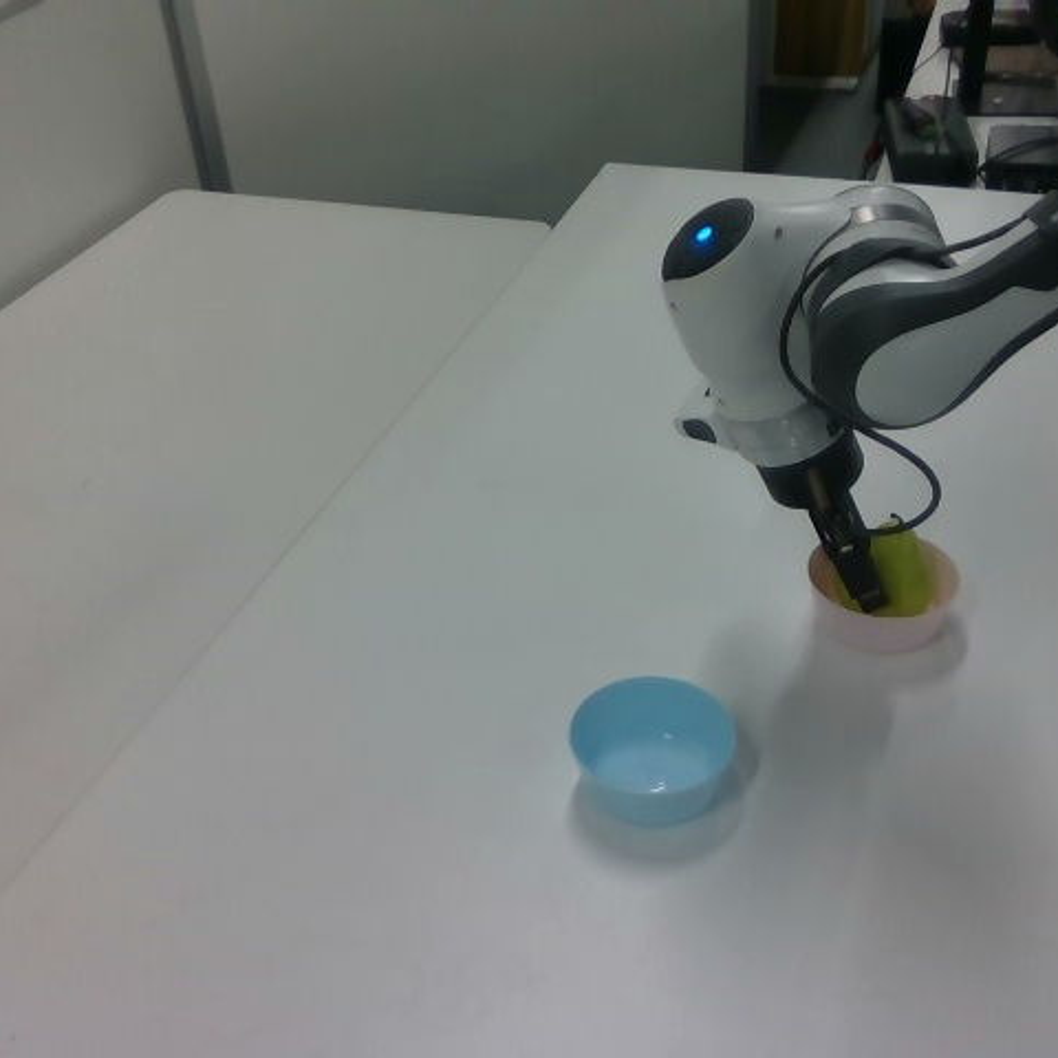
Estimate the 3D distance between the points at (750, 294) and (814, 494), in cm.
18.4
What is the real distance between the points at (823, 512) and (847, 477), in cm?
3.2
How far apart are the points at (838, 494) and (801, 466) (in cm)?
4.0
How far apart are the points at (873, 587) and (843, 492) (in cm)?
8.1
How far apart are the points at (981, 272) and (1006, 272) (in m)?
0.01
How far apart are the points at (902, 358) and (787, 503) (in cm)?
22.5
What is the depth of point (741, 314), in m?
0.85
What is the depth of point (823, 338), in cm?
80.4
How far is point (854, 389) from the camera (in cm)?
79.4
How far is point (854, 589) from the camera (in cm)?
99.4
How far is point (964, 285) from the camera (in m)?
0.76
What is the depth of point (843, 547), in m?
0.97
